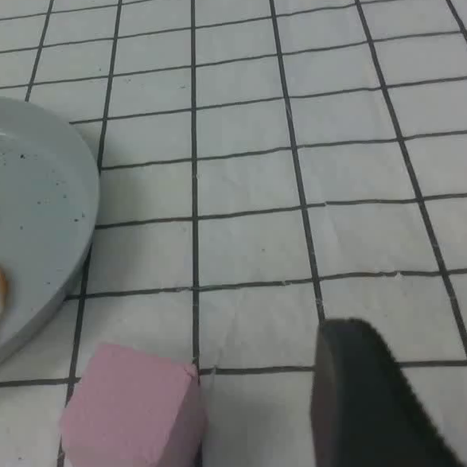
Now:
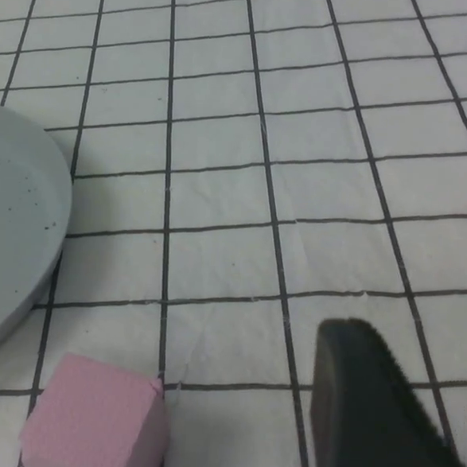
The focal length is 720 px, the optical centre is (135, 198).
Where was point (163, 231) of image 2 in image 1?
[192, 219]
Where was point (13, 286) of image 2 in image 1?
[45, 278]
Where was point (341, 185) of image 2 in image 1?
[370, 166]
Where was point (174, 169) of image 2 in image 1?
[201, 157]
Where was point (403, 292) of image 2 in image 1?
[438, 270]
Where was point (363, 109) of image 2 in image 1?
[390, 88]
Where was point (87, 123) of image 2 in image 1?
[111, 115]
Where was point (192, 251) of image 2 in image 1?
[222, 238]
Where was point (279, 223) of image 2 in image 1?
[308, 207]
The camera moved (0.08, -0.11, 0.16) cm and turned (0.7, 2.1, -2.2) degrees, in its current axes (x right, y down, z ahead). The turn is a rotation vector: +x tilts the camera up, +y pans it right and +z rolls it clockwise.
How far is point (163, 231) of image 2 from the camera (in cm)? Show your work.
Match in image 1: (192, 219)
Lens distortion: small
Corrected for the turn = (192, 219) rotated by (-0.7, -2.1, 2.2) degrees = (165, 229)
Disparity in x = 165 - 163 = 2 px, too small to triangulate
Depth ~ 31.9 cm
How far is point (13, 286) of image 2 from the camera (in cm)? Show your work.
Match in image 1: (45, 278)
Lens distortion: small
Corrected for the turn = (45, 278) rotated by (-0.7, -2.1, 2.2) degrees = (15, 283)
Disparity in y = 283 - 286 = -3 px, too small to triangulate
Depth ~ 30.5 cm
